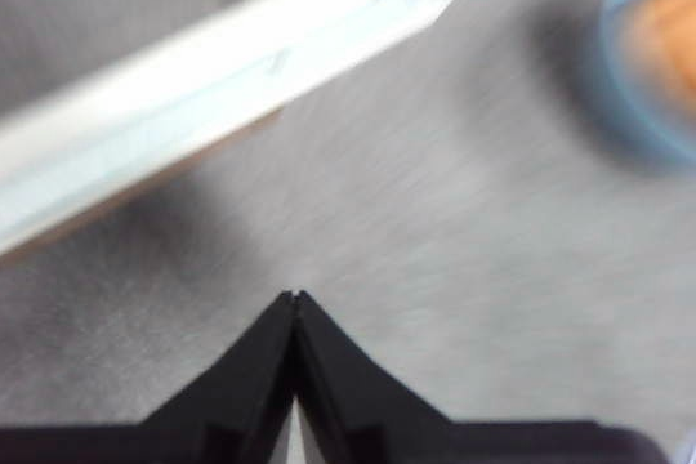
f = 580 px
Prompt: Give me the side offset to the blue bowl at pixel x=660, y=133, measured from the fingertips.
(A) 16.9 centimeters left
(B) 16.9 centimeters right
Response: B

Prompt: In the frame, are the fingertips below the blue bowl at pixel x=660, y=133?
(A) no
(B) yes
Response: B

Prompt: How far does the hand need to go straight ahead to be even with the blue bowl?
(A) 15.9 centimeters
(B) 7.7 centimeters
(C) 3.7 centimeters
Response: A

